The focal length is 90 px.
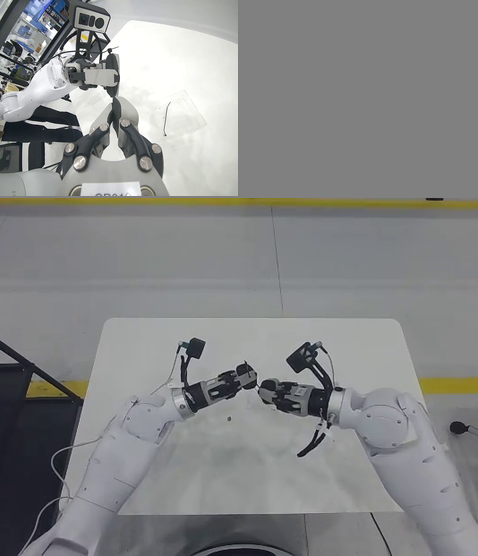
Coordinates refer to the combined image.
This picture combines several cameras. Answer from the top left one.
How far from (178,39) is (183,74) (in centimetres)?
15.0

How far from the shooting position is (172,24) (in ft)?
3.618

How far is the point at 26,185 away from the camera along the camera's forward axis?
273mm

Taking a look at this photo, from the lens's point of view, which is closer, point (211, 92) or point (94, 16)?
point (94, 16)

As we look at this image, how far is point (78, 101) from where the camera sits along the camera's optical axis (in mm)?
497

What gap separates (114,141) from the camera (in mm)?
307

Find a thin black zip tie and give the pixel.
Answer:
(109,50)

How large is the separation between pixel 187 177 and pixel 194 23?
153.5 cm

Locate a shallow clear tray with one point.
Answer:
(186, 104)

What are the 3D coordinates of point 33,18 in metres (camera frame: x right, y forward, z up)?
(-2.397, 2.244, 2.326)

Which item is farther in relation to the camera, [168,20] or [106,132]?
[168,20]

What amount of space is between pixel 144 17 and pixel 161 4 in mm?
344

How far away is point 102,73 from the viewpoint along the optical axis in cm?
11.3

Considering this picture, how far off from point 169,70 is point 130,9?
2339 mm

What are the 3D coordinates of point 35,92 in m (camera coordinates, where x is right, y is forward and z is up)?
(-0.263, 0.276, 0.018)

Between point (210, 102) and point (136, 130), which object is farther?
point (210, 102)

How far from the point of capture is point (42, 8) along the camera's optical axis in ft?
7.174

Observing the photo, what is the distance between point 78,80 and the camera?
0.474 ft

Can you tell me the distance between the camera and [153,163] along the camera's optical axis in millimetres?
60
